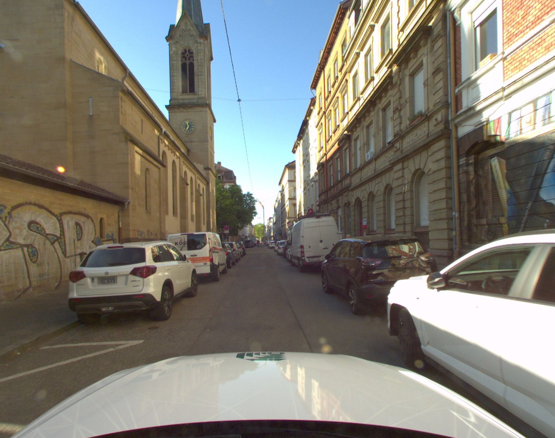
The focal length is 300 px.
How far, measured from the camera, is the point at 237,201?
5406cm

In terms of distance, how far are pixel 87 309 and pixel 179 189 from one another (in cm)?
2030

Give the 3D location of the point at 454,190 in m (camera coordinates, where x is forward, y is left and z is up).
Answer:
(9.25, -5.17, 0.80)

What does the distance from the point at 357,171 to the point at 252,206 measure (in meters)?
39.8

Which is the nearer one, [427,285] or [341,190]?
[427,285]

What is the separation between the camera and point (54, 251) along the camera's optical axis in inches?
349

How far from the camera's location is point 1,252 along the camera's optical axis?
6917mm

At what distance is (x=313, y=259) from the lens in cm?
1397

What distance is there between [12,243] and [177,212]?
16.3 meters

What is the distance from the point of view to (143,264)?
5337 mm

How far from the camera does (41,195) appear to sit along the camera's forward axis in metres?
8.47

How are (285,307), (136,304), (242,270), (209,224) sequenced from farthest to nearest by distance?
(209,224) → (242,270) → (285,307) → (136,304)

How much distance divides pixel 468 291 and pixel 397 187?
10709mm

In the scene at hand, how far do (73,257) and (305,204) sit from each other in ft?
102

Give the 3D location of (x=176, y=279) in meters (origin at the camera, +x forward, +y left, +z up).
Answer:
(6.48, 2.30, -1.34)

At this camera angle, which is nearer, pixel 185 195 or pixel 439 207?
pixel 439 207

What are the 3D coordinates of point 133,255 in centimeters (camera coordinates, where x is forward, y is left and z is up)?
(527, 268, -66)

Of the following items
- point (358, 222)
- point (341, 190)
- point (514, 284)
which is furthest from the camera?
point (341, 190)

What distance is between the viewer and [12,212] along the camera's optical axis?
24.1 ft

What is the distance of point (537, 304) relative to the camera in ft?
6.57

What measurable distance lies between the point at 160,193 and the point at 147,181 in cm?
165

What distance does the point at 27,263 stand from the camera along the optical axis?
7.76 meters

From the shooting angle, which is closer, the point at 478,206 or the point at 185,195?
the point at 478,206
